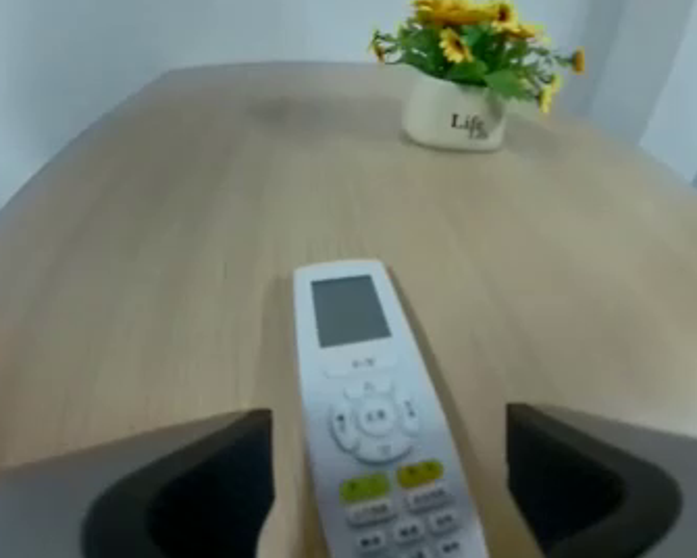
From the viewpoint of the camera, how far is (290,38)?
23.82 inches

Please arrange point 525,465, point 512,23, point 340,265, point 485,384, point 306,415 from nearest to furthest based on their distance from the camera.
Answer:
point 525,465, point 306,415, point 485,384, point 340,265, point 512,23

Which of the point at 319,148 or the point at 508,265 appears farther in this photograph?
the point at 319,148

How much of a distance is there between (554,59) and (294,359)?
37.6cm

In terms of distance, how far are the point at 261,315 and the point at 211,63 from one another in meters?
0.750

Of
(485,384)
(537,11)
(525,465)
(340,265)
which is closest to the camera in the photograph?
(525,465)

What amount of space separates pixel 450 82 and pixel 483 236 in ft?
0.564

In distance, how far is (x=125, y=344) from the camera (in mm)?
139

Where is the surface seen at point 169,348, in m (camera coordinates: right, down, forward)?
(-0.086, 0.034, 0.140)

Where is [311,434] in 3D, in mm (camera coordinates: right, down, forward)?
(-14, 56, 108)

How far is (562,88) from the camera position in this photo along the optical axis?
28.41 inches

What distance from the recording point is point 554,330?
6.20 inches

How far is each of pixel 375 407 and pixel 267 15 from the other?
800 millimetres

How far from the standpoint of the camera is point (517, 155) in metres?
0.321

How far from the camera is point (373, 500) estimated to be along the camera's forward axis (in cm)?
9.2

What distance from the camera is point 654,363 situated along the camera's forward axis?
5.55 inches

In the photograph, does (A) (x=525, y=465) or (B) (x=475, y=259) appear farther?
(B) (x=475, y=259)

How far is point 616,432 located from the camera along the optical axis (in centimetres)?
5.3

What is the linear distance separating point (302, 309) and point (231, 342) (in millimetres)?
38

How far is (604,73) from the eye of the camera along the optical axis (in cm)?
66.8

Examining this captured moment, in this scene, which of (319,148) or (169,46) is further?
(169,46)

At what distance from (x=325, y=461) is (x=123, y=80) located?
916 mm

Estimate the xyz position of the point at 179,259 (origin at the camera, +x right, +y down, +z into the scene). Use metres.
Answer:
(-0.103, -0.011, 0.181)
